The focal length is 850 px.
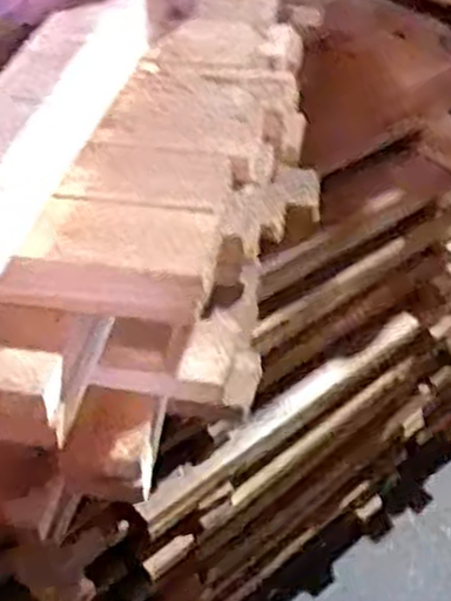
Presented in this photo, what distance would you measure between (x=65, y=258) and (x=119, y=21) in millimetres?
159

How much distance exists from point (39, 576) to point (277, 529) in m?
0.370

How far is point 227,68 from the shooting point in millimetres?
478

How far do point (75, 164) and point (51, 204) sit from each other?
3.0 centimetres

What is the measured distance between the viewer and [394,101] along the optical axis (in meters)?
0.863

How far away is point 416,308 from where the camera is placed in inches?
39.26

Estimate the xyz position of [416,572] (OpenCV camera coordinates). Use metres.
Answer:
(0.300, 0.424, 1.362)

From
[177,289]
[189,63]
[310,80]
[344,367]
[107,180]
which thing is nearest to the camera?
[177,289]

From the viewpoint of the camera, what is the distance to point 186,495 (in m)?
0.832

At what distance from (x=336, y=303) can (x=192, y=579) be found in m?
0.340

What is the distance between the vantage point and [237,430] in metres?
0.862

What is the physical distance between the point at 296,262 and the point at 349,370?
20.4cm

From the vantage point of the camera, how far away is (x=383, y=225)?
0.847 meters

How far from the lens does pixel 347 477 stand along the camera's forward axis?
114.2 centimetres

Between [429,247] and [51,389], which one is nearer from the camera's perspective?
[51,389]

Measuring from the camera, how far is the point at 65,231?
380mm

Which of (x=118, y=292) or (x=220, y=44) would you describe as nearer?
(x=118, y=292)

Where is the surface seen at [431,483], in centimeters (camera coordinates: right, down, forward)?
(35.0, 30.8, 146.0)

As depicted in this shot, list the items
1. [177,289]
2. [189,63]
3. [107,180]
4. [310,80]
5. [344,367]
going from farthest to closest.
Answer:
[344,367] > [310,80] > [189,63] > [107,180] > [177,289]

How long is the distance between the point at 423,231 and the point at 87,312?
1.948ft

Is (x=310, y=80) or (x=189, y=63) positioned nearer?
(x=189, y=63)

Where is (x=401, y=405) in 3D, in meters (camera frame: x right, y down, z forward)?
(0.233, 0.138, 1.137)

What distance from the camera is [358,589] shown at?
1342 millimetres
